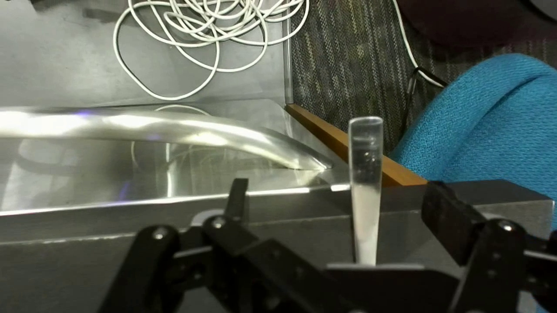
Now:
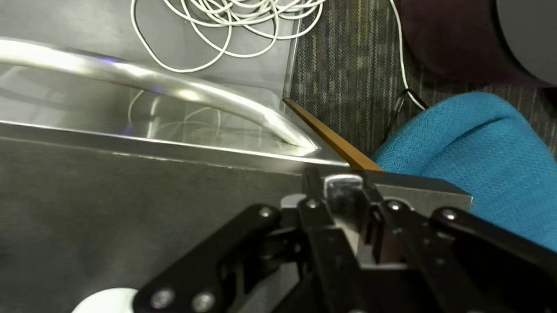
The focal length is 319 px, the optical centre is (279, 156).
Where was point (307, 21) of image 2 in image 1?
[295, 19]
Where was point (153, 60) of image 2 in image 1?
[146, 93]
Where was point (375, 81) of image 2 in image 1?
[380, 66]
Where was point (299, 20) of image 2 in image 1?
[287, 20]
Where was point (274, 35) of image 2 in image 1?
[264, 42]
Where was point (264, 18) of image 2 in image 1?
[250, 26]
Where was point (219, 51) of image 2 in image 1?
[211, 70]
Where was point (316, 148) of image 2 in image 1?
[324, 167]
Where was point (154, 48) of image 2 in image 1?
[145, 81]
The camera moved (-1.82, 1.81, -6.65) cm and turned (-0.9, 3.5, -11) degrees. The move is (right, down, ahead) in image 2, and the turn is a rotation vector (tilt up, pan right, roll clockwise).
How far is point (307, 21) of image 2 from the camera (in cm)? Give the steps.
Match in image 1: (295, 19)
Lens distortion: small
Corrected for the turn = (295, 19) rotated by (0.9, -3.5, 11) degrees = (302, 17)
Shift in x = 302 - 307 = -5 px, too small to triangulate
Depth ≈ 104.0 cm
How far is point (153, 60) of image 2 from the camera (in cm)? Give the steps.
Match in image 1: (146, 93)
Lens distortion: small
Corrected for the turn = (146, 93) rotated by (0.9, -3.5, 11) degrees = (138, 59)
Shift in x = 138 - 153 = -15 px
Pixels from centre = 138 - 279 = -141 px
Depth = (focal length · move right - pixels from centre · move ahead) / shift = (319 · (-1.82) - (-141) · (-6.65)) / (-15) = (-580.58 - 937.65) / (-15) = -1518.23 / (-15) = 101.2 cm
